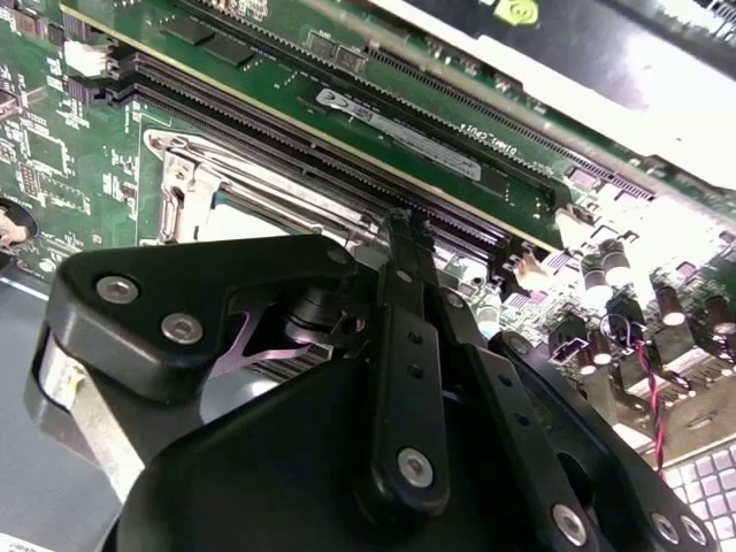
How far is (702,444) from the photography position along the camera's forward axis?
0.147 metres

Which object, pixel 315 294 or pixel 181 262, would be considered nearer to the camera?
pixel 181 262

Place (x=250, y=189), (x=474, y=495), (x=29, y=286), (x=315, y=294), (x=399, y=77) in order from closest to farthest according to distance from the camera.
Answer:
(x=474, y=495) < (x=315, y=294) < (x=399, y=77) < (x=250, y=189) < (x=29, y=286)

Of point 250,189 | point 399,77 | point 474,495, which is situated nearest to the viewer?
point 474,495

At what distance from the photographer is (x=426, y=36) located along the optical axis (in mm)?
57

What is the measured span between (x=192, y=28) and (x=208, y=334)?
8.7cm

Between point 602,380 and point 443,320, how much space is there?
105 mm

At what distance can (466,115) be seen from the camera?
0.130 m

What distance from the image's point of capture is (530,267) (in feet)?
0.459

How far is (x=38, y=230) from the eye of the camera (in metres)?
0.210

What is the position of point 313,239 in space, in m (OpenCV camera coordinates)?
(-0.013, -0.009, 0.116)

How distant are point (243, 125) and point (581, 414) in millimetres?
128

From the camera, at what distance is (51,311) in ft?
0.232

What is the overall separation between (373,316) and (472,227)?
0.202ft

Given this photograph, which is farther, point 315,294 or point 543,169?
point 543,169

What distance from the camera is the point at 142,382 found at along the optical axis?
2.69 inches

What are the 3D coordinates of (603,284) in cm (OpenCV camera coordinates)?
(7.7, 0.4, 14.8)

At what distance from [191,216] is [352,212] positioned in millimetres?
62

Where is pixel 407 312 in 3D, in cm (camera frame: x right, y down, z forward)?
(0.9, 0.8, 9.9)

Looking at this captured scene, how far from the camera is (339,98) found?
0.120m

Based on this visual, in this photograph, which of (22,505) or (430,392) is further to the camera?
(22,505)

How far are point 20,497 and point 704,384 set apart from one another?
260 mm

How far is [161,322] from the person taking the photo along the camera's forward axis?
0.232 feet
